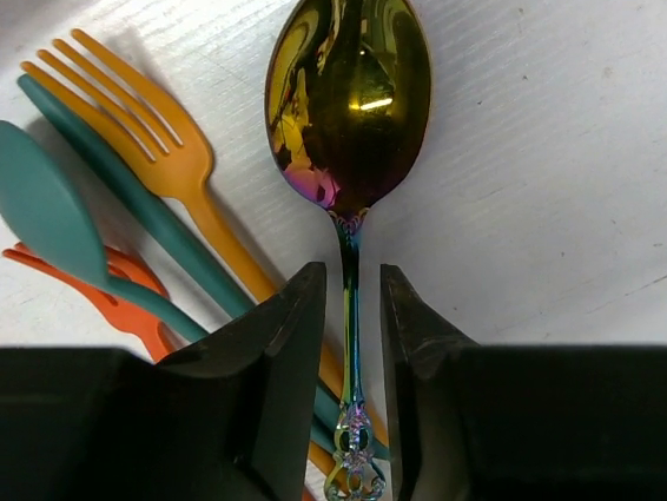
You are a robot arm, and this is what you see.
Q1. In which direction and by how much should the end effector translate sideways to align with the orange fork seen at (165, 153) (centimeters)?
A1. Left: 5.2 centimeters.

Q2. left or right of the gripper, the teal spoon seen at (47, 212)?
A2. Left.

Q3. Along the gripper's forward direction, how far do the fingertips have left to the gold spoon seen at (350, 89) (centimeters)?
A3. 0.9 centimeters.

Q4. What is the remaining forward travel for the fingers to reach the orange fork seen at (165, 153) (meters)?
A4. 0.016 meters.

